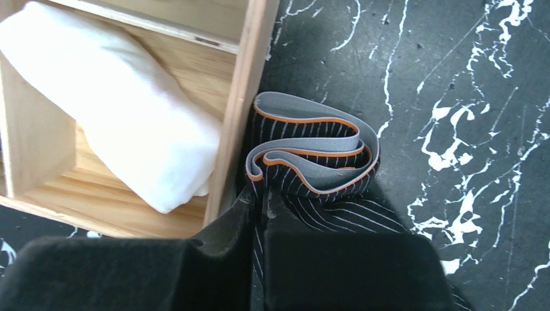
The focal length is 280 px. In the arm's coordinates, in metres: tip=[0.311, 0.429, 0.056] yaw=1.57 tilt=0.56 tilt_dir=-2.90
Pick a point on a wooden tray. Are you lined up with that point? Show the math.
Wooden tray: pixel (243, 110)
Going straight down, the gripper lands at: (270, 168)
Gap right in the picture ≈ -0.006 m
Gap up in the picture ≈ 0.045 m
Picture right, in the arm's axes = (cos(yaw), sin(yaw)) = (cos(1.57), sin(1.57)) = (0.001, 1.000)
Picture up, in the arm's axes = (-sin(yaw), cos(yaw)) = (-1.000, 0.001)
Move = gap right × picture right + gap up × picture up = -0.006 × (0.001, 1.000) + 0.045 × (-1.000, 0.001) = (-0.045, -0.006) m
New position = tip + move = (0.311, 0.429) + (-0.045, -0.006) = (0.266, 0.423) m
Length of the move = √((-0.045)² + (-0.006)²) = 0.045 m
Lined up (within 0.02 m)? 0.045 ≥ 0.02, so no
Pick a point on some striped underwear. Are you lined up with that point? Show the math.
Striped underwear: pixel (311, 162)
Going straight down, the gripper lands at: (270, 168)
Gap right in the picture ≈ 0.026 m
Gap up in the picture ≈ 0.017 m
Picture right, in the arm's axes = (cos(yaw), sin(yaw)) = (cos(1.57), sin(1.57)) = (0.001, 1.000)
Picture up, in the arm's axes = (-sin(yaw), cos(yaw)) = (-1.000, 0.001)
Move = gap right × picture right + gap up × picture up = 0.026 × (0.001, 1.000) + 0.017 × (-1.000, 0.001) = (-0.017, 0.026) m
New position = tip + move = (0.311, 0.429) + (-0.017, 0.026) = (0.294, 0.455) m
Length of the move = √((-0.017)² + 0.026²) = 0.031 m
Lined up (within 0.02 m)? 0.031 ≥ 0.02, so no
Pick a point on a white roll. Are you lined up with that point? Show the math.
White roll: pixel (123, 110)
Going straight down, the gripper lands at: (270, 168)
Gap right in the picture ≈ -0.066 m
Gap up in the picture ≈ 0.043 m
Picture right, in the arm's axes = (cos(yaw), sin(yaw)) = (cos(1.57), sin(1.57)) = (0.001, 1.000)
Picture up, in the arm's axes = (-sin(yaw), cos(yaw)) = (-1.000, 0.001)
Move = gap right × picture right + gap up × picture up = -0.066 × (0.001, 1.000) + 0.043 × (-1.000, 0.001) = (-0.043, -0.066) m
New position = tip + move = (0.311, 0.429) + (-0.043, -0.066) = (0.268, 0.363) m
Length of the move = √((-0.043)² + (-0.066)²) = 0.079 m
Lined up (within 0.02 m)? 0.079 ≥ 0.02, so no
